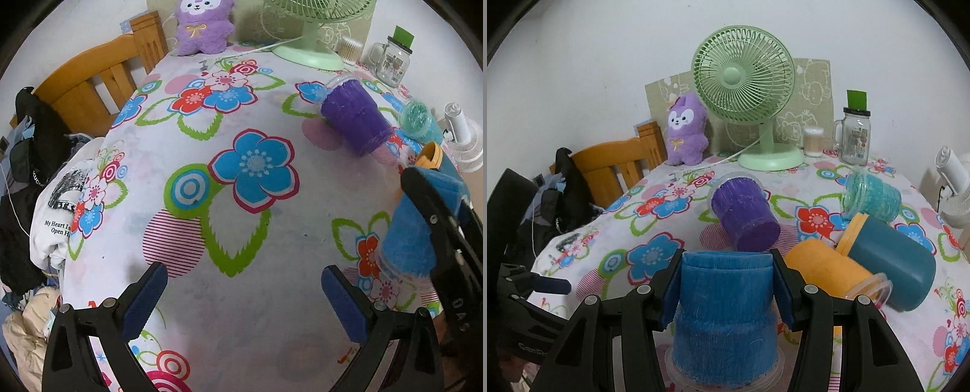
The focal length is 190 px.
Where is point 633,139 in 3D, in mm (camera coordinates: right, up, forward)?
(-342, 246, 585)

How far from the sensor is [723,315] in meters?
0.08

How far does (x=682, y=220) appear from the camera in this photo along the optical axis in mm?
292

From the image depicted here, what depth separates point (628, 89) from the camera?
1.708 feet

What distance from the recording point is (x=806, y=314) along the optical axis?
64 mm

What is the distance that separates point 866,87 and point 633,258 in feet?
2.32

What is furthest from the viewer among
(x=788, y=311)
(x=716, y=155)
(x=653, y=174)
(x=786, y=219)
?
(x=716, y=155)

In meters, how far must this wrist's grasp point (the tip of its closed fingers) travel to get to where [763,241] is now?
0.08

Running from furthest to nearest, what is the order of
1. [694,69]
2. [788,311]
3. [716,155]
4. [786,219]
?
1. [716,155]
2. [694,69]
3. [786,219]
4. [788,311]

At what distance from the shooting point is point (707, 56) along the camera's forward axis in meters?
0.27

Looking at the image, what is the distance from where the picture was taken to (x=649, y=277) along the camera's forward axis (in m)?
0.20

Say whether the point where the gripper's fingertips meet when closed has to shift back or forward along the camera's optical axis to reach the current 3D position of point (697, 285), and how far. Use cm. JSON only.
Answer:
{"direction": "back", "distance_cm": 4.5}

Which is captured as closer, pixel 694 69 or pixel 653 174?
pixel 694 69

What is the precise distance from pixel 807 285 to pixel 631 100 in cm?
75.0

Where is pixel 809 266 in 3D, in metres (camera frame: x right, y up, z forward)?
(0.060, -0.044, 0.122)

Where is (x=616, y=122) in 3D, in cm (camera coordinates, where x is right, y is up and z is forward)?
(-45.3, 34.4, 60.8)

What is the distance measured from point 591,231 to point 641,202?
129mm

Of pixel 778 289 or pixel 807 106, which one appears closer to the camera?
pixel 778 289

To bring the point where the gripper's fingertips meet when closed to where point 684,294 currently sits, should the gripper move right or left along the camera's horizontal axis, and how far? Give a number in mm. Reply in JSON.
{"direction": "left", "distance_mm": 23}

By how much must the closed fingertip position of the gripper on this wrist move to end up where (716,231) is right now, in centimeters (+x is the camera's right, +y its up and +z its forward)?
(-1.5, 0.1, 12.6)

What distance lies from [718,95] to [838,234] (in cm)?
32.0

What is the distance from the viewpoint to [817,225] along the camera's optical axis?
0.23m

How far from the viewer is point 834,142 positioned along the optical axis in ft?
1.57

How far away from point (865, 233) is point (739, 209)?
12.9 cm

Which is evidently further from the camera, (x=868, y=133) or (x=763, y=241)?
(x=868, y=133)

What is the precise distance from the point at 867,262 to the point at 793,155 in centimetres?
34.9

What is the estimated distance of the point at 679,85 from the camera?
492 millimetres
